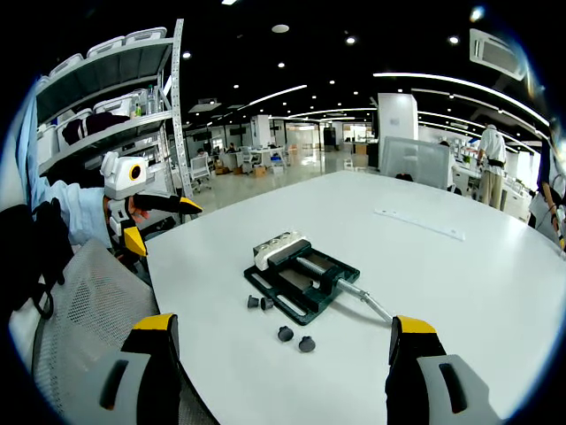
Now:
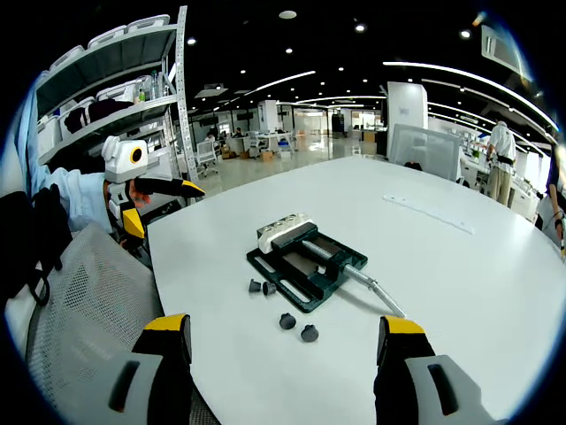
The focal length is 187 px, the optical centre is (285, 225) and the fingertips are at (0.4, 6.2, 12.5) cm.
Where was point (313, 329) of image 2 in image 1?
[310, 340]
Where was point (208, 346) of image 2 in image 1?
[209, 358]
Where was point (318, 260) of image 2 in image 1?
[313, 276]
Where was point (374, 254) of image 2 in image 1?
[368, 269]
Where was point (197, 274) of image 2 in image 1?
[196, 290]
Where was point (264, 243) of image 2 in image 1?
[261, 260]
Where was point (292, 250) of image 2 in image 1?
[287, 266]
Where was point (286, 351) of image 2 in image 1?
[284, 361]
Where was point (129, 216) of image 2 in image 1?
[130, 234]
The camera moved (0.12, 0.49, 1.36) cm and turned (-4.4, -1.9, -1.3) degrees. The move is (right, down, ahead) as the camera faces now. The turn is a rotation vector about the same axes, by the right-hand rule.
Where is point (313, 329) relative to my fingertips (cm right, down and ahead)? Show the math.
Same point in image 1: (310, 340)
Lens distortion: too large to triangulate
Estimated depth ≈ 17.4 cm
Right of the camera ≈ 3.0 cm
Down from the camera ≈ 10.9 cm
From the fingertips = (right, down, depth) − fingertips = (3.0, 10.9, 17.4) − (0.4, 6.2, 12.5) = (2.6, 4.7, 4.9) cm
Between the fingers? no
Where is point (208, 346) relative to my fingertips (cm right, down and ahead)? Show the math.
Same point in image 1: (209, 358)
Lens distortion: too large to triangulate
Estimated depth ≈ 16.8 cm
Right of the camera ≈ -8.8 cm
Down from the camera ≈ 13.8 cm
From the fingertips = (right, down, depth) − fingertips = (-8.8, 13.8, 16.8) − (0.4, 6.2, 12.5) = (-9.2, 7.6, 4.3) cm
Between the fingers? no
